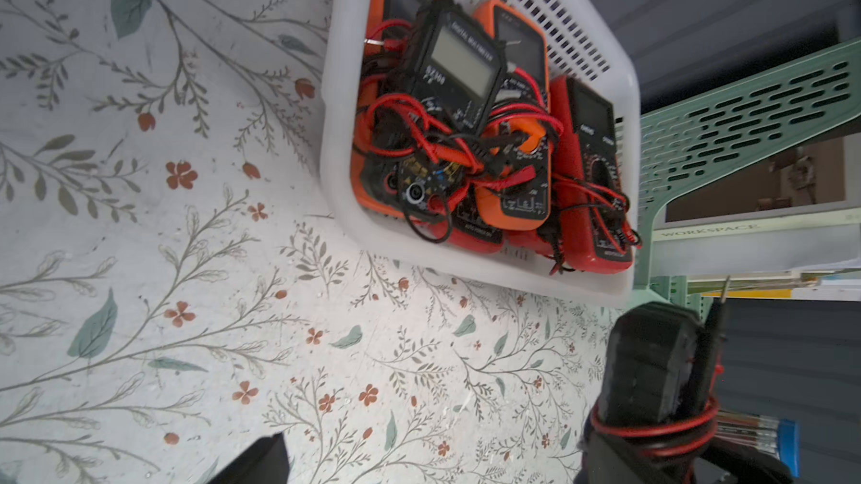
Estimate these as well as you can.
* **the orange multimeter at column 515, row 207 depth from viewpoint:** 0.269 meters
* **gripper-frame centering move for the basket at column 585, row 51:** 0.162 meters to the right; 0.126 meters up
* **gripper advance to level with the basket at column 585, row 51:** 0.340 meters
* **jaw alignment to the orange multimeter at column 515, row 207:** 0.069 meters to the right; 0.009 meters up
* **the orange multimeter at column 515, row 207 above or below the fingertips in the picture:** above
